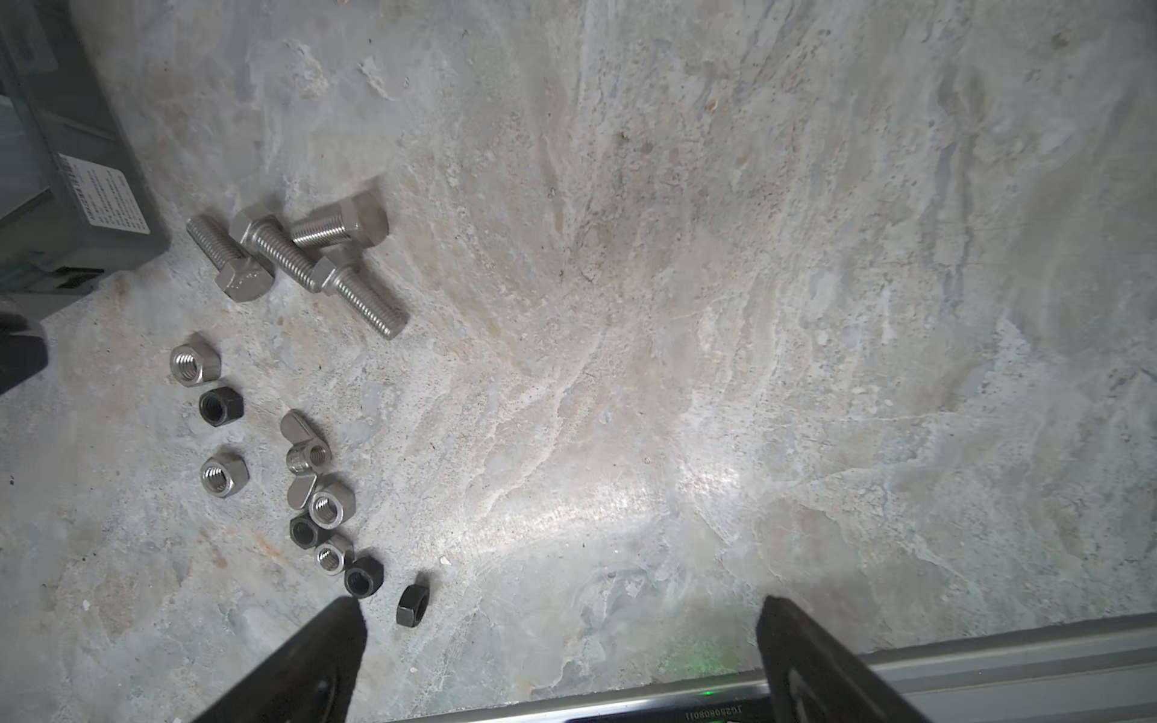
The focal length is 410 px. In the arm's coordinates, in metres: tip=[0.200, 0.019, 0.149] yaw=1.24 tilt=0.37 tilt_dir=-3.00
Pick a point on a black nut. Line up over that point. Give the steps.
Black nut: pixel (223, 405)
Spot straight below the gripper: (596, 448)
Gap right in the picture ≈ -0.232 m
Gap up in the picture ≈ 0.020 m
Picture right, in the arm's axes = (cos(yaw), sin(yaw)) = (cos(1.24), sin(1.24)) = (0.325, 0.946)
Picture up, in the arm's axes = (-sin(yaw), cos(yaw)) = (-0.946, 0.325)
Move = gap right × picture right + gap up × picture up = -0.232 × (0.325, 0.946) + 0.020 × (-0.946, 0.325) = (-0.094, -0.213) m
New position = tip + move = (0.200, 0.019) + (-0.094, -0.213) = (0.106, -0.194) m
Distance to move = √((-0.094)² + (-0.213)²) = 0.233 m
Already lined up (within 0.02 m)? 0.233 ≥ 0.02, so no
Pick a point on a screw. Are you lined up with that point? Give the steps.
Screw: pixel (335, 272)
Spot straight below the gripper: (596, 448)
Gap right in the picture ≈ -0.140 m
Gap up in the picture ≈ 0.091 m
Picture right, in the arm's axes = (cos(yaw), sin(yaw)) = (cos(1.24), sin(1.24)) = (0.325, 0.946)
Picture up, in the arm's axes = (-sin(yaw), cos(yaw)) = (-0.946, 0.325)
Move = gap right × picture right + gap up × picture up = -0.140 × (0.325, 0.946) + 0.091 × (-0.946, 0.325) = (-0.132, -0.103) m
New position = tip + move = (0.200, 0.019) + (-0.132, -0.103) = (0.068, -0.084) m
Distance to move = √((-0.132)² + (-0.103)²) = 0.167 m
Lined up (within 0.02 m)? 0.167 ≥ 0.02, so no
